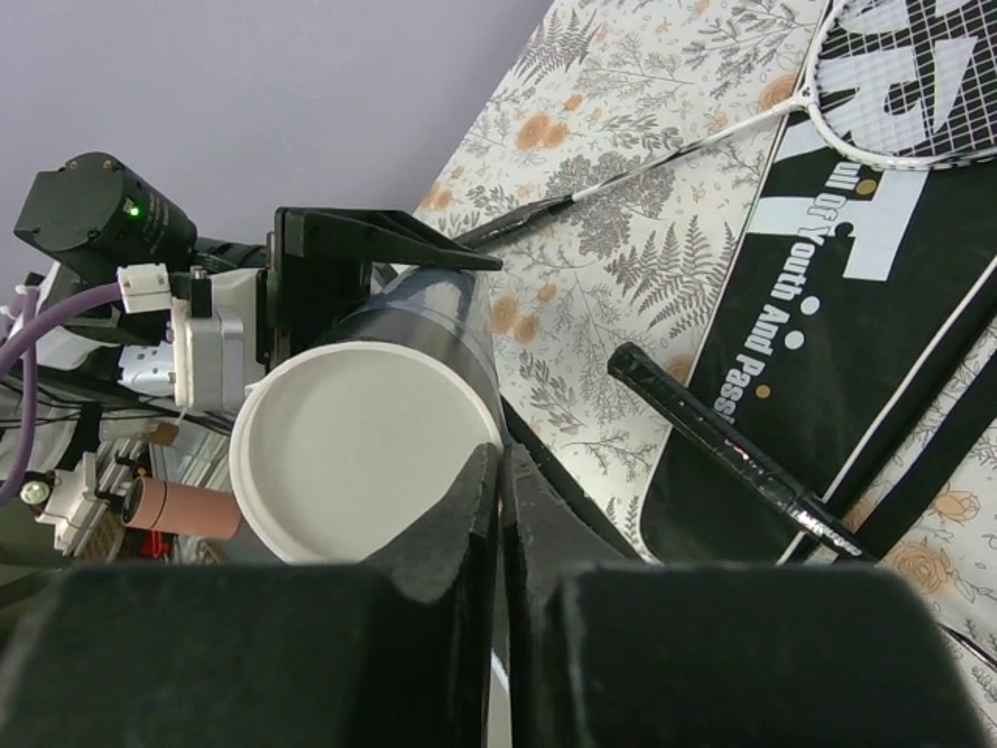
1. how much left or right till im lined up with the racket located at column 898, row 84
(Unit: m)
right 0.264 meters
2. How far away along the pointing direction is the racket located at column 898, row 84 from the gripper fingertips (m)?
0.325 meters
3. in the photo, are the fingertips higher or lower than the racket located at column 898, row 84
lower
